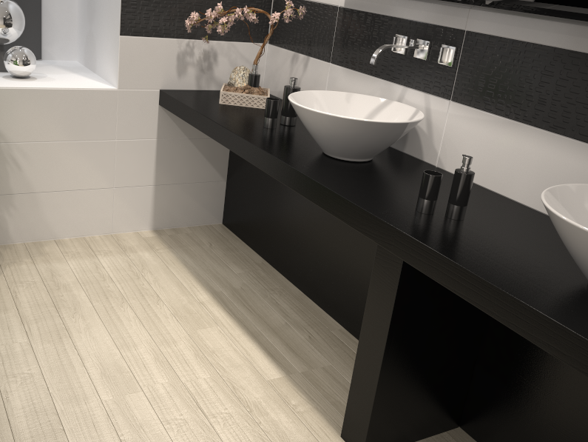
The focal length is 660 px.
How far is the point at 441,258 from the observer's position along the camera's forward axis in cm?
188

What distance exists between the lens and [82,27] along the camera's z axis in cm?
393

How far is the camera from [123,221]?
3762 mm

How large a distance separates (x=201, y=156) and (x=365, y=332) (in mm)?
1988

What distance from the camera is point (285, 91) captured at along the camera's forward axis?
3.10 metres

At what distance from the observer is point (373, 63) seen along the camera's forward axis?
266 cm

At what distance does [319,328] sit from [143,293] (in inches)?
34.1

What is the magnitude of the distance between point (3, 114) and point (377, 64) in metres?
1.85

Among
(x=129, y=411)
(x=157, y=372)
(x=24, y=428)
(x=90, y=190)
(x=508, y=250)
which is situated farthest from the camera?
(x=90, y=190)

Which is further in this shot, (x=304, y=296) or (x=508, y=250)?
(x=304, y=296)

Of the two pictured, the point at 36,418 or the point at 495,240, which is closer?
the point at 495,240

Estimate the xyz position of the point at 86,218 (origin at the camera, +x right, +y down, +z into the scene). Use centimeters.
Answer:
(-116, -2, 363)

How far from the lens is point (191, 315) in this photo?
120 inches

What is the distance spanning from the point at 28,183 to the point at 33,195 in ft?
0.23

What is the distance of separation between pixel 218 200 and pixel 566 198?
8.15 ft

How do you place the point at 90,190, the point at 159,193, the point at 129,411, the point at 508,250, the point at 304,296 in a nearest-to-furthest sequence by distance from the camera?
the point at 508,250 → the point at 129,411 → the point at 304,296 → the point at 90,190 → the point at 159,193

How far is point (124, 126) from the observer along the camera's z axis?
11.6ft

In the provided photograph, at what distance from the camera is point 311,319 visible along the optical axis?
10.3 ft

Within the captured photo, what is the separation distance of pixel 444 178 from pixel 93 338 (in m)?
1.59

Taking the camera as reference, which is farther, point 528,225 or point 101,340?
point 101,340

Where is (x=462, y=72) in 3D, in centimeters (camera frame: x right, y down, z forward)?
(66, -58, 261)

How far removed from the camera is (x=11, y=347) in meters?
2.60

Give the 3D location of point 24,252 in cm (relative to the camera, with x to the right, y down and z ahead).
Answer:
(-142, 16, 340)
